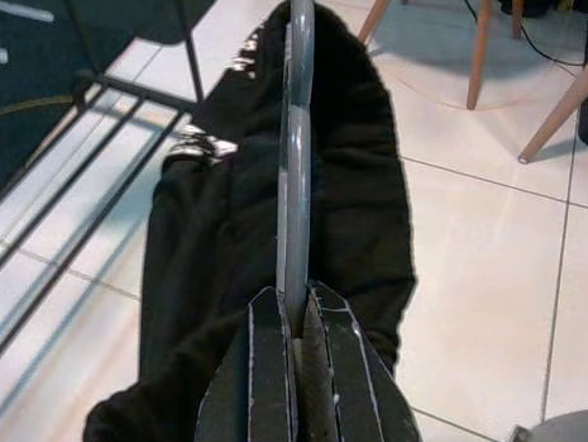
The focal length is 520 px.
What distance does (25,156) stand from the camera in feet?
3.577

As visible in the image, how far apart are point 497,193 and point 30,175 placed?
3.349ft

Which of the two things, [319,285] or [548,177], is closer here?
[319,285]

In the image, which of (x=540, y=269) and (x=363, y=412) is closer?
(x=363, y=412)

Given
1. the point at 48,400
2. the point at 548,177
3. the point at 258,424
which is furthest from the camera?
the point at 548,177

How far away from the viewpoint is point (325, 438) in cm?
7.0

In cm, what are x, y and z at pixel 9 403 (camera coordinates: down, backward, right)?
(30.5, -81.7, -47.6)

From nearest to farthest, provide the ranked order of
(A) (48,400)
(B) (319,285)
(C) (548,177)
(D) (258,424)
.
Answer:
1. (D) (258,424)
2. (B) (319,285)
3. (A) (48,400)
4. (C) (548,177)

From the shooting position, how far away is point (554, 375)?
3.021ft

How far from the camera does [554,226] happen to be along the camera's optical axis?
1.116m

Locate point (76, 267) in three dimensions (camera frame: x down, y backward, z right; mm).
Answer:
(91, -966, -422)

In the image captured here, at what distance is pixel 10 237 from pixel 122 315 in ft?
0.951

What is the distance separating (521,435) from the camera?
1.814 feet

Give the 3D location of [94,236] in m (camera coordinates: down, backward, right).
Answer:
(0.031, -1.010, -0.403)

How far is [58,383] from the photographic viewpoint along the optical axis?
84.3cm

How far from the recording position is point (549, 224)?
1118 millimetres

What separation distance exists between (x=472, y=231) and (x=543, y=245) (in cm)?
14.2

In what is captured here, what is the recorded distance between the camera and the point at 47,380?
844 millimetres

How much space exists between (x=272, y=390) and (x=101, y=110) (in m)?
1.249

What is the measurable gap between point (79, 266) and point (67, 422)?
0.293 metres

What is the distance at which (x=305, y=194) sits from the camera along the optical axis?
0.106 meters

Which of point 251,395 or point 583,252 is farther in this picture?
point 583,252

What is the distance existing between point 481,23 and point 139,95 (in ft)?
2.478
